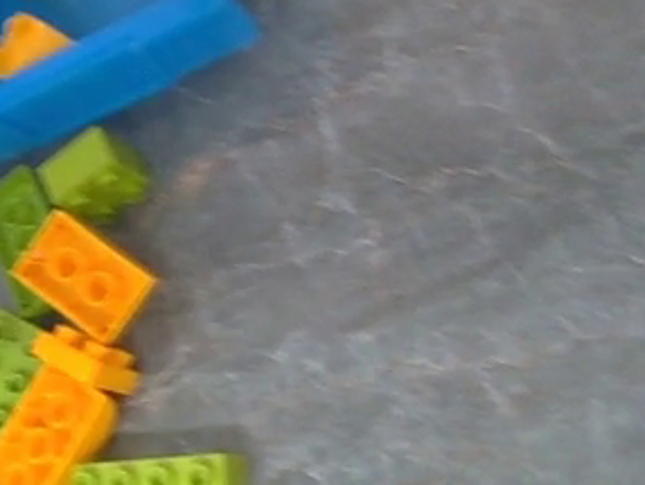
> what is distance of pixel x=571, y=364 to the camera
[m] A rough figure will do.
~0.30 m
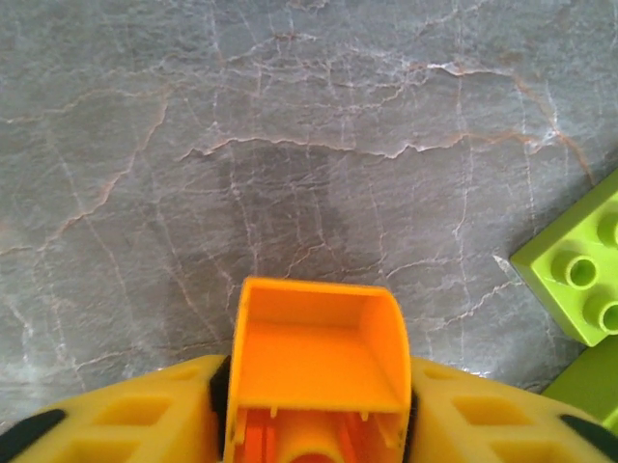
> what is distance of the orange brick at x=319, y=347 to the camera
[m] A rough figure will do.
~0.08 m
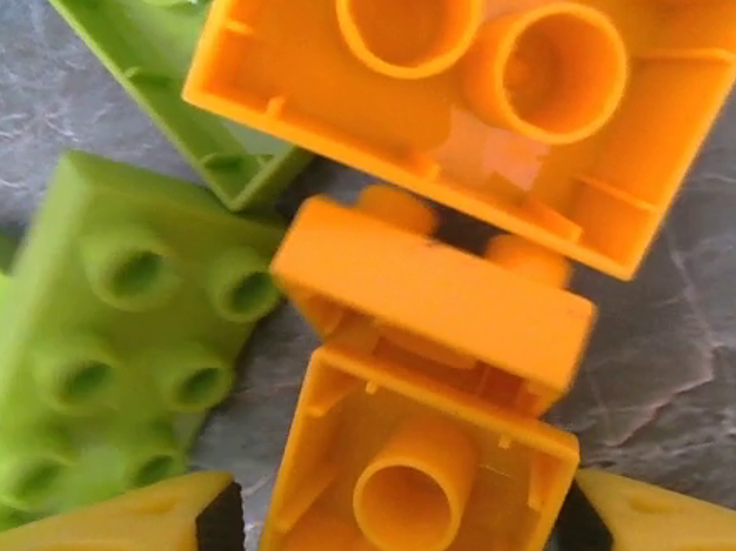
> what is distance of the larger orange brick at x=483, y=47 to the camera
[m] A rough figure will do.
~0.06 m
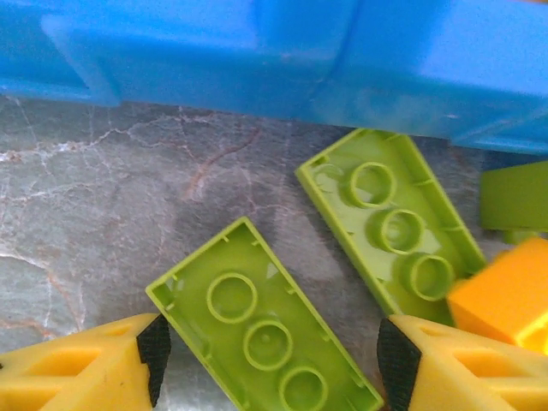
> what is distance of the upside-down green lego at x=266, y=329 to the camera
[m] A rough figure will do.
~0.10 m
